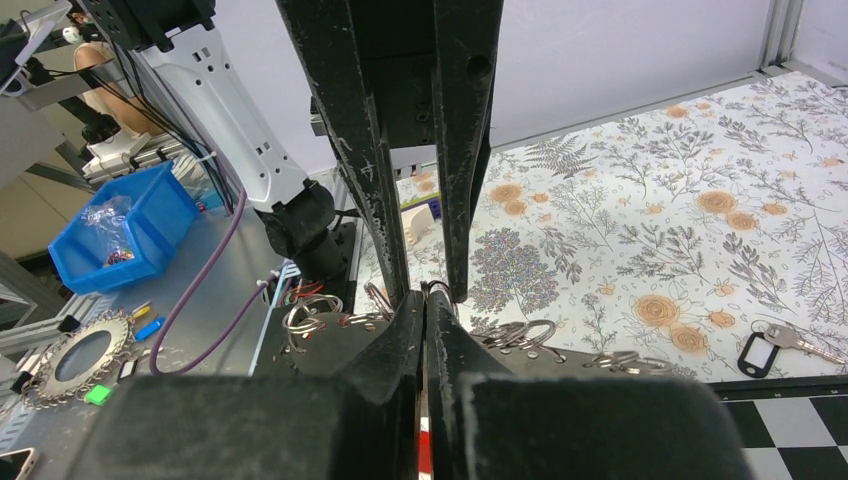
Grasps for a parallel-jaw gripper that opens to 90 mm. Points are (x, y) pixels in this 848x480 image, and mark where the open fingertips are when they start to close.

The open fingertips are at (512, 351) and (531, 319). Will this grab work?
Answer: Yes

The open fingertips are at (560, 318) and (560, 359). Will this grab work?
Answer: No

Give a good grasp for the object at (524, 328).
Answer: [[513, 318], [553, 353]]

